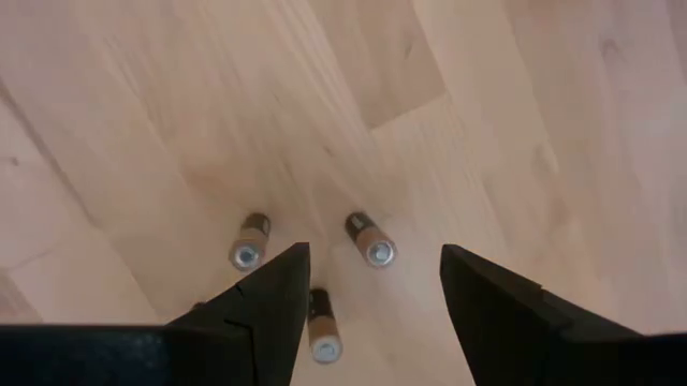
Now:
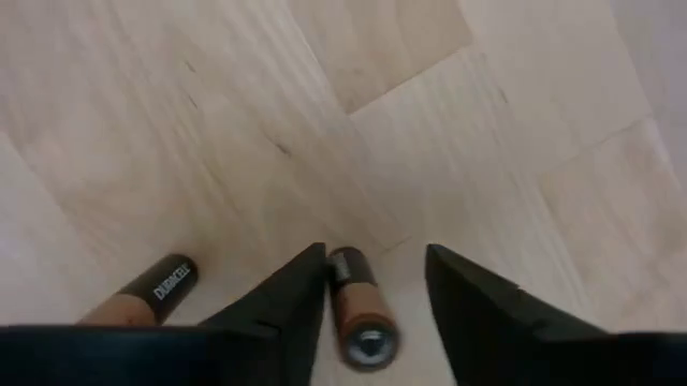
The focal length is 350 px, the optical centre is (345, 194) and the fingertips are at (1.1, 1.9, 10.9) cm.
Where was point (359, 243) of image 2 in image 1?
[370, 210]
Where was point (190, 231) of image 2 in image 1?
[266, 198]
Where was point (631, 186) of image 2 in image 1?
[536, 183]
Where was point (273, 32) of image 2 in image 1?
[328, 80]
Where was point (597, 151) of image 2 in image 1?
[516, 160]
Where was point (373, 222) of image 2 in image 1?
[379, 197]
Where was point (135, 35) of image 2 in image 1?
[243, 75]
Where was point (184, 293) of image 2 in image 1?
[266, 235]
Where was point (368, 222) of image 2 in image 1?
[376, 197]
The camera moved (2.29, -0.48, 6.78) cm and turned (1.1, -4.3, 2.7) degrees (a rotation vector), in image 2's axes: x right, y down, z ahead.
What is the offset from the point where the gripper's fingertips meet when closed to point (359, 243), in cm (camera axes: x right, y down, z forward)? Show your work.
Same point in image 1: (370, 210)
Lens distortion: small
With the camera's turn undone = (370, 210) rotated by (-1.1, 4.3, -2.7) degrees = (398, 215)
Disparity in x = 398 - 359 = 39 px
Pixels from centre = 398 - 345 = 53 px
Depth = (focal length * move right - pixels from centre * move ahead) / disparity = (350 * 2.29 - 53 * 6.78) / 39 = (801.5 - 359.34) / 39 = 442.16 / 39 = 11.3 cm
Right of the camera = (x - centre x) * depth / focal length = (359 - 345) * 11.3 / 350 = 0.5 cm
Down from the camera = (y - centre y) * depth / focal length = (243 - 194) * 11.3 / 350 = 1.6 cm
Offset = (right, down, depth) - fingertips = (0.5, 1.6, 11.3) - (1.1, 1.9, 10.9) = (-0.6, -0.3, 0.4) cm
Would the fingertips close on that exact spot? maybe
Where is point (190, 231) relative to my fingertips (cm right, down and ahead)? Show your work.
Same point in image 1: (266, 198)
Lens distortion: small
With the camera's turn undone = (266, 198) rotated by (-1.1, 4.3, -2.7) degrees = (294, 208)
Disparity in x = 294 - 190 = 104 px
Pixels from centre = 294 - 345 = -51 px
Depth = (focal length * move right - pixels from centre * move ahead) / disparity = (350 * 2.29 - (-51) * 6.78) / 104 = (801.5 - (-345.78)) / 104 = 1147.28 / 104 = 11.0 cm
Right of the camera = (x - centre x) * depth / focal length = (190 - 345) * 11.0 / 350 = -4.9 cm
Down from the camera = (y - centre y) * depth / focal length = (231 - 194) * 11.0 / 350 = 1.2 cm
Offset = (right, down, depth) - fingertips = (-4.9, 1.2, 11.0) - (1.1, 1.9, 10.9) = (-6.0, -0.7, 0.1) cm
Would the fingertips close on that exact spot? no
